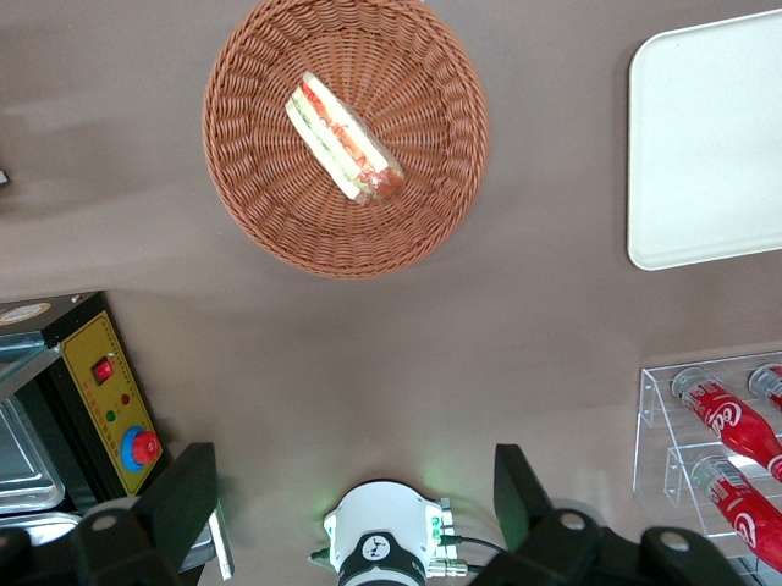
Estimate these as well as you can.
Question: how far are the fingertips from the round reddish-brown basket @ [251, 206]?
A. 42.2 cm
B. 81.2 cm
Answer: A

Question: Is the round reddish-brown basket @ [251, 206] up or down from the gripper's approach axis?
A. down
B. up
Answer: B

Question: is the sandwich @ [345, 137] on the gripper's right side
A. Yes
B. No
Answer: B

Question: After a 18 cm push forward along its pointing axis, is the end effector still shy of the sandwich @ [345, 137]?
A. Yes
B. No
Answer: A

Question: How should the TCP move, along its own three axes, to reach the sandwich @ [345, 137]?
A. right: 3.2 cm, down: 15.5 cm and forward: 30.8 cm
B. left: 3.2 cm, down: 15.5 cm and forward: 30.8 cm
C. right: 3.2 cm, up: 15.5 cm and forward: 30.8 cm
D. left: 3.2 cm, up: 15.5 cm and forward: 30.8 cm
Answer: D

